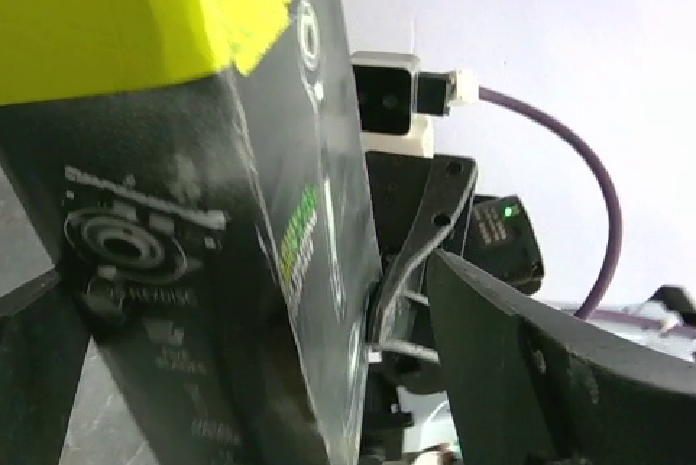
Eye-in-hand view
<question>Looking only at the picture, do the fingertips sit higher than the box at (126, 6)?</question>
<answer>No.</answer>
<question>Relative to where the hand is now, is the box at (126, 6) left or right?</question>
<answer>Left.</answer>
